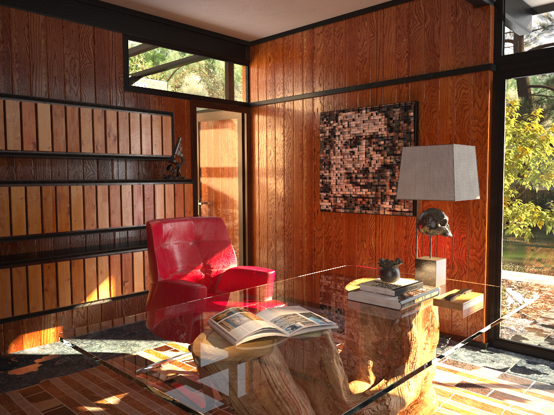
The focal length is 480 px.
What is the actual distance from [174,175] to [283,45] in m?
1.61

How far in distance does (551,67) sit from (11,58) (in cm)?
357

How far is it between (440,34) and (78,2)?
8.81ft

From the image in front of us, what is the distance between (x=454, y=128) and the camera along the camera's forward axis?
11.3ft

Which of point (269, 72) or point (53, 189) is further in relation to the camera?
point (269, 72)

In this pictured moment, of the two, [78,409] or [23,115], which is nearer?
[78,409]

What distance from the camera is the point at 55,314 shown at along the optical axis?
356 cm

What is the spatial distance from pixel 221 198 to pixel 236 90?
44.7 inches

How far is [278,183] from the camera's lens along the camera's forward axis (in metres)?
4.67

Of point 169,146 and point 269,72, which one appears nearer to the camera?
point 169,146

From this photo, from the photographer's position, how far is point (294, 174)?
4.53 metres

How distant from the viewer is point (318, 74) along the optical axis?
14.0ft

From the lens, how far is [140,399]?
2619 millimetres

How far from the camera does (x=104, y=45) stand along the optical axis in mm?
3749

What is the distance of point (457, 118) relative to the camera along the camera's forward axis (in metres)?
3.42

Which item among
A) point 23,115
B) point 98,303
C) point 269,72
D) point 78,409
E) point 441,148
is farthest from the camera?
point 269,72

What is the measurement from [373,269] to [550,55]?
1.77 m

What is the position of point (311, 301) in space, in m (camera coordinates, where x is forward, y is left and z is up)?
(2.22, -0.16, -0.44)

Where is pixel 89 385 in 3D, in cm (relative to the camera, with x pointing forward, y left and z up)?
(280, 110, -104)

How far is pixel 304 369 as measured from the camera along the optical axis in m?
1.43

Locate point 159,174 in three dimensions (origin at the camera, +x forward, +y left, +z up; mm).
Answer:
(4149, 1018, 283)

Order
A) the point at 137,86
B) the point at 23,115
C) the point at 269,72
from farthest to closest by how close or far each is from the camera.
1. the point at 269,72
2. the point at 137,86
3. the point at 23,115

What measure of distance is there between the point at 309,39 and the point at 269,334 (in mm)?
3294
